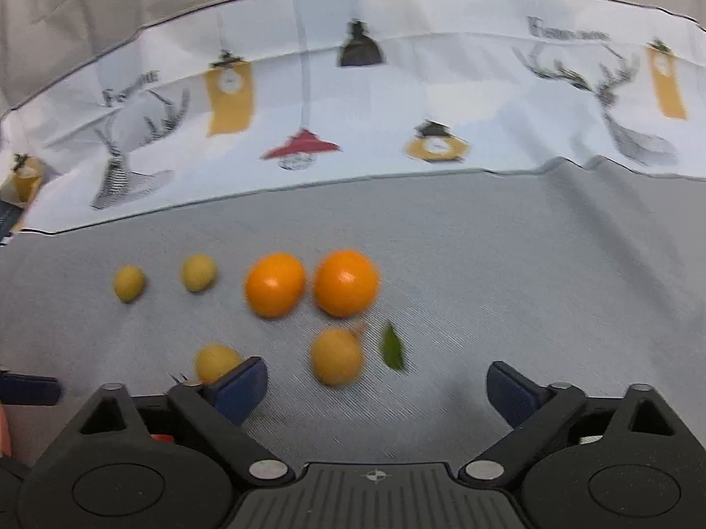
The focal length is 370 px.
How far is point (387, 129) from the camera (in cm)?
36.5
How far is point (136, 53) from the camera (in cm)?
34.2
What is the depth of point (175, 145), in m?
0.392
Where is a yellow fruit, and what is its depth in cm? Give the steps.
Position in the image: (337, 356)
Opposite edges: (337, 328), (337, 386)
Size in the image = 386 - 328 = 58 px
Actual size ≈ 3.1 cm
Distance = focal length × actual size / size in the image = 370 × 3.1 / 58 = 19.8 cm
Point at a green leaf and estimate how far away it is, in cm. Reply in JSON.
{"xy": [393, 352], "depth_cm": 19.9}
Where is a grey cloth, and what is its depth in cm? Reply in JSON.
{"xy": [552, 267], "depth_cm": 22.6}
